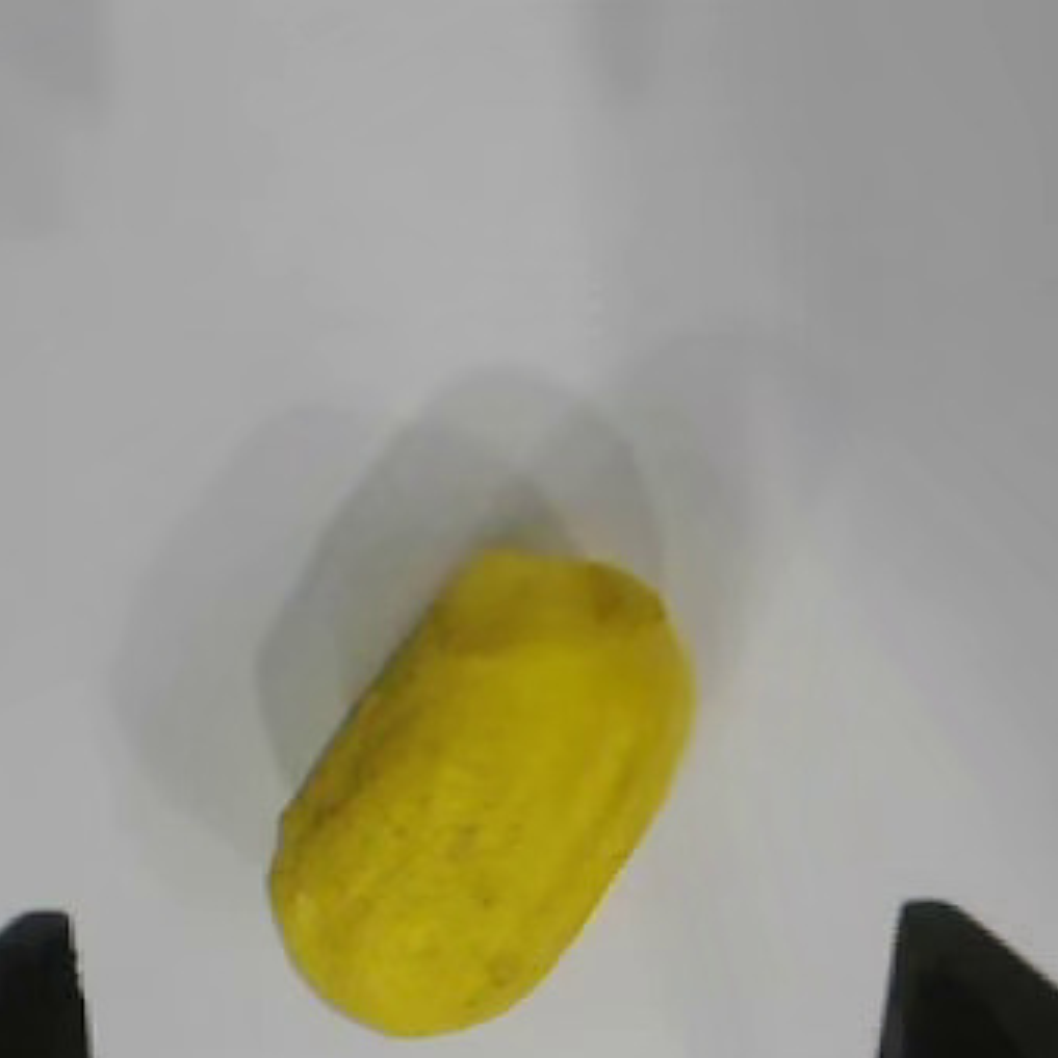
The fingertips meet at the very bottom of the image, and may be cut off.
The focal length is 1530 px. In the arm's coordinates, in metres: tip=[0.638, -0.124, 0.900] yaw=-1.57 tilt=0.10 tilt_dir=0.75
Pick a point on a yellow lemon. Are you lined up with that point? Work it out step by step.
Yellow lemon: at (479, 797)
Going straight down, the gripper lands at: (506, 690)
Gap right in the picture ≈ -0.003 m
Gap up in the picture ≈ -0.013 m
Picture right, in the arm's axes = (cos(yaw), sin(yaw)) = (cos(-1.57), sin(-1.57)) = (0.001, -1.000)
Picture up, in the arm's axes = (-sin(yaw), cos(yaw)) = (1.000, 0.001)
Move = gap right × picture right + gap up × picture up = -0.003 × (0.001, -1.000) + (-0.013) × (1.000, 0.001) = (-0.013, 0.003) m
New position = tip + move = (0.638, -0.124) + (-0.013, 0.003) = (0.625, -0.121) m
Distance to move = √((-0.013)² + 0.003²) = 0.013 m
Lined up (within 0.02 m)? 0.013 < 0.02, so yes
